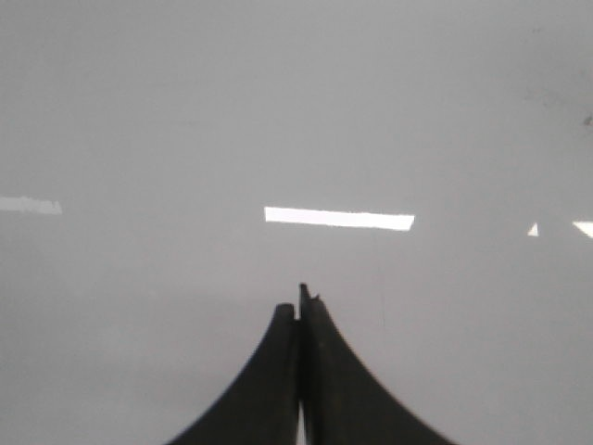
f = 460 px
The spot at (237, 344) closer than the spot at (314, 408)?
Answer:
No
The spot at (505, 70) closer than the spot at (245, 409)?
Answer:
No
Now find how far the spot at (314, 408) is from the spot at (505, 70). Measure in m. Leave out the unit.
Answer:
0.389
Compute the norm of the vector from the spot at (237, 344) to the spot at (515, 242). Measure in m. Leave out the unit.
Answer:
0.236
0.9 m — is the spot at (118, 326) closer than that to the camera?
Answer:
Yes
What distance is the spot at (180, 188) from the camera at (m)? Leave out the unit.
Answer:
0.379
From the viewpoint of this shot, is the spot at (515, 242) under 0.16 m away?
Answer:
No
